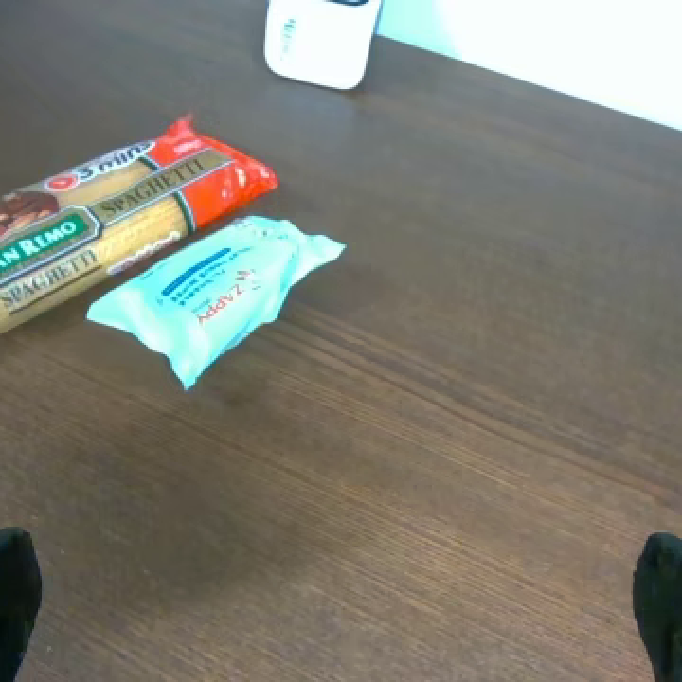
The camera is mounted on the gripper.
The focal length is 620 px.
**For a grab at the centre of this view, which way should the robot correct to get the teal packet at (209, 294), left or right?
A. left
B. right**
A

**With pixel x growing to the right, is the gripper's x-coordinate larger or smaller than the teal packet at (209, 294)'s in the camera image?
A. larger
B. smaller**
A

